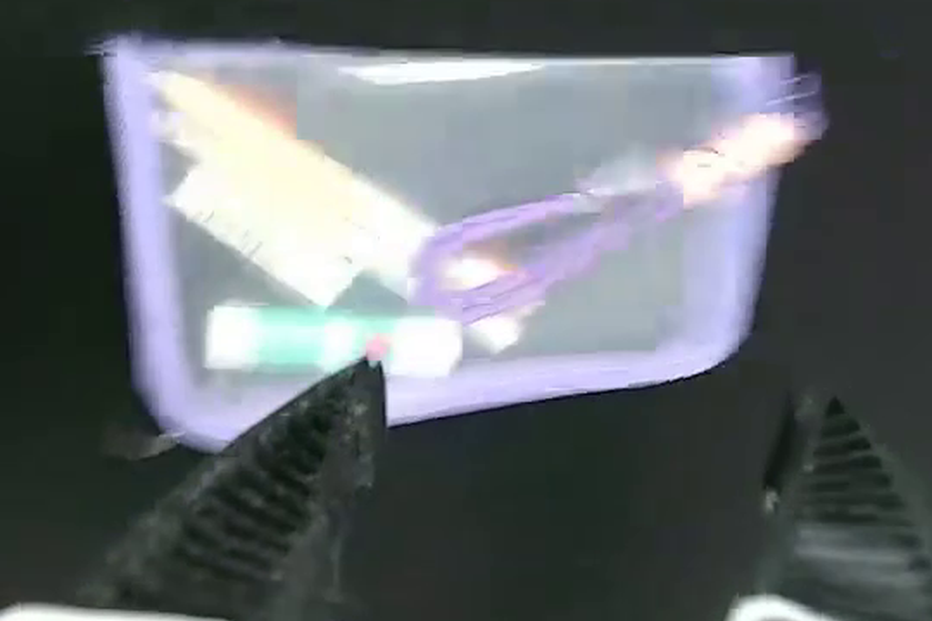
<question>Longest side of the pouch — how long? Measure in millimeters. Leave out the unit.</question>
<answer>249</answer>
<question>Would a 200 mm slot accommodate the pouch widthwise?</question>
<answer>yes</answer>
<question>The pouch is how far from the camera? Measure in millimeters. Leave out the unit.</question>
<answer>279</answer>
